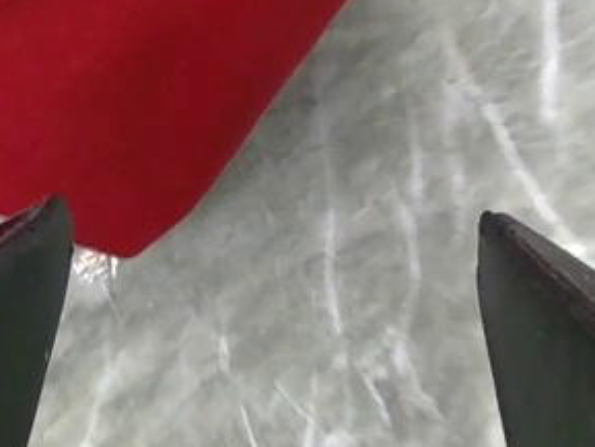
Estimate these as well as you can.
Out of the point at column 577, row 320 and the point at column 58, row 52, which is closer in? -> the point at column 577, row 320
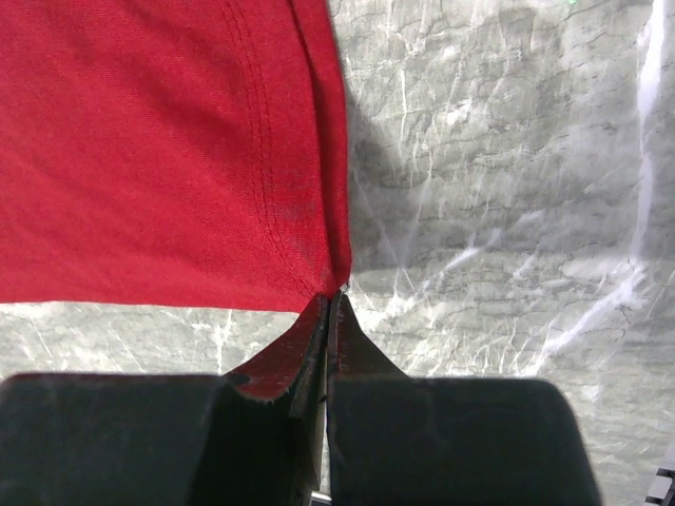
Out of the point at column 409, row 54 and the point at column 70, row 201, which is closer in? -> the point at column 409, row 54
